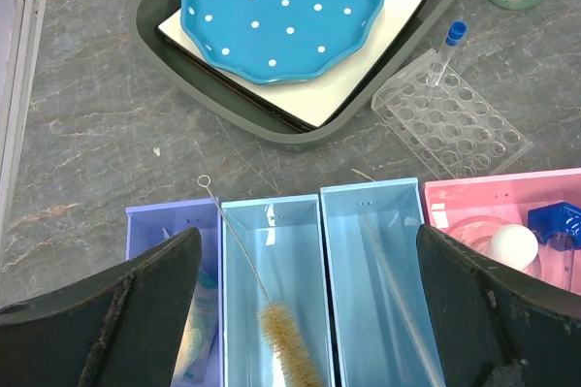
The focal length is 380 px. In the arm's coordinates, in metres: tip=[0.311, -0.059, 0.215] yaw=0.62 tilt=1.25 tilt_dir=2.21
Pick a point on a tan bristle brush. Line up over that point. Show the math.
Tan bristle brush: pixel (280, 329)
Going straight down, the gripper lands at: (322, 281)
Error right in the image ≈ -0.034 m
Error up in the image ≈ -0.032 m
Image right, in the arm's axes = (cos(yaw), sin(yaw)) = (cos(0.62), sin(0.62)) = (0.814, 0.581)
Image up, in the arm's axes = (-sin(yaw), cos(yaw)) = (-0.581, 0.814)
Move = error right × image right + error up × image up = -0.034 × (0.814, 0.581) + (-0.032) × (-0.581, 0.814) = (-0.009, -0.046) m
New position = tip + move = (0.311, -0.059) + (-0.009, -0.046) = (0.302, -0.105) m
Length of the move = √((-0.009)² + (-0.046)²) = 0.047 m
Lined up already (within 0.02 m)? 0.047 ≥ 0.02, so no
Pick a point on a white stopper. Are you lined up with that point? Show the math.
White stopper: pixel (513, 246)
Going straight down, the gripper lands at: (322, 281)
Error right in the image ≈ 0.118 m
Error up in the image ≈ 0.013 m
Image right, in the arm's axes = (cos(yaw), sin(yaw)) = (cos(0.62), sin(0.62)) = (0.814, 0.581)
Image up, in the arm's axes = (-sin(yaw), cos(yaw)) = (-0.581, 0.814)
Move = error right × image right + error up × image up = 0.118 × (0.814, 0.581) + 0.013 × (-0.581, 0.814) = (0.088, 0.079) m
New position = tip + move = (0.311, -0.059) + (0.088, 0.079) = (0.399, 0.020) m
Length of the move = √(0.088² + 0.079²) = 0.118 m
Lined up (within 0.02 m)? 0.118 ≥ 0.02, so no
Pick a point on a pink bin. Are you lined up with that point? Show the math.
Pink bin: pixel (506, 197)
Going straight down, the gripper lands at: (322, 281)
Error right in the image ≈ 0.157 m
Error up in the image ≈ 0.074 m
Image right, in the arm's axes = (cos(yaw), sin(yaw)) = (cos(0.62), sin(0.62)) = (0.814, 0.581)
Image up, in the arm's axes = (-sin(yaw), cos(yaw)) = (-0.581, 0.814)
Move = error right × image right + error up × image up = 0.157 × (0.814, 0.581) + 0.074 × (-0.581, 0.814) = (0.085, 0.151) m
New position = tip + move = (0.311, -0.059) + (0.085, 0.151) = (0.396, 0.092) m
Length of the move = √(0.085² + 0.151²) = 0.173 m
Lined up (within 0.02 m)? 0.173 ≥ 0.02, so no
